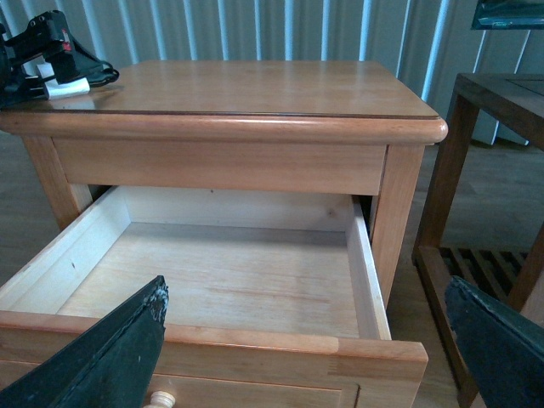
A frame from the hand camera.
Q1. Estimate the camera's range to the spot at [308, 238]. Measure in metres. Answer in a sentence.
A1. The distance from the camera to the spot at [308, 238] is 0.492 m.

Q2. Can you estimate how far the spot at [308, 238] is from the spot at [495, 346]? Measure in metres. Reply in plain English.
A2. Straight-line distance, the spot at [495, 346] to the spot at [308, 238]: 0.412 m.

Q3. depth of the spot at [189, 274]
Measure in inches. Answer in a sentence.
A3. Along the camera's viewing axis, the spot at [189, 274] is 17.2 in out.

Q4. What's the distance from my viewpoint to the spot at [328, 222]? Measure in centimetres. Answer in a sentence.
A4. From where the picture was taken, the spot at [328, 222] is about 49.6 cm away.

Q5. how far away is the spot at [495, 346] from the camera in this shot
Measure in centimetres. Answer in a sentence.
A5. Measured from the camera, the spot at [495, 346] is 8.0 cm away.

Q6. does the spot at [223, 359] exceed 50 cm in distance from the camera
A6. no

